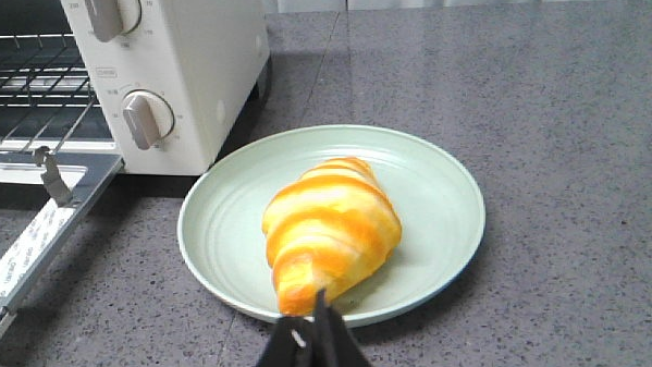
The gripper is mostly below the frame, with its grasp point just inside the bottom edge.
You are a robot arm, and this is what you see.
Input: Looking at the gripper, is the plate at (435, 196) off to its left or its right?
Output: right
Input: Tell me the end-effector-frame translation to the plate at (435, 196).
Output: right 89 millimeters, down 52 millimeters, forward 254 millimeters
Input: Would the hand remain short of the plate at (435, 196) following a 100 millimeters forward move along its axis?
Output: yep
